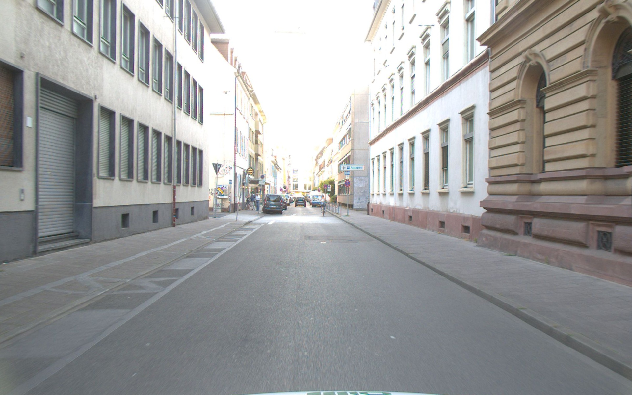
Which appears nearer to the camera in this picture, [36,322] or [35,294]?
[36,322]

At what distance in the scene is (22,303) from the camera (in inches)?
310

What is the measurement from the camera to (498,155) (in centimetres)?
1518

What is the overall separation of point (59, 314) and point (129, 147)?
1194 centimetres

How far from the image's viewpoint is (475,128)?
1747 cm

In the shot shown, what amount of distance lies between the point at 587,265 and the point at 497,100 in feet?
20.9

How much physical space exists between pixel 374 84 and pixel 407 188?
50.7 ft

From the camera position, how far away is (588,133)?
34.4ft

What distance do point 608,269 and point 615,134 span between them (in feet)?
8.70

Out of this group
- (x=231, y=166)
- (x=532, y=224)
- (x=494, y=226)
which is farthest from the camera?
(x=231, y=166)

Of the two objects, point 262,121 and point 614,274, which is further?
point 262,121

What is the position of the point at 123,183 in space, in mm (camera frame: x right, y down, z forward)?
(-6473, -342, 17447)

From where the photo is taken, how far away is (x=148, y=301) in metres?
8.07

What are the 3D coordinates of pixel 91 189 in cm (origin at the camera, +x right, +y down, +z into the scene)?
(-640, -14, 1477)

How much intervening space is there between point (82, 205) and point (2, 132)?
4280 millimetres

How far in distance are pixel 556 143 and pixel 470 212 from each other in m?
6.63

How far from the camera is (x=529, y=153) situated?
43.2 ft

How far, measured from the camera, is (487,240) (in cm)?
1533

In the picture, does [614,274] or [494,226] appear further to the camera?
[494,226]

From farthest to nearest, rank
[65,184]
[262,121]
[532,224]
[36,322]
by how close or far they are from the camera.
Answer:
[262,121], [65,184], [532,224], [36,322]

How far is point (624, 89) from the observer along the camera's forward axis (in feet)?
33.3

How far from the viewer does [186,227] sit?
82.8 feet

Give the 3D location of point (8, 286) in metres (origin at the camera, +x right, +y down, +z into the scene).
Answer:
(-5.06, 1.42, 8.60)
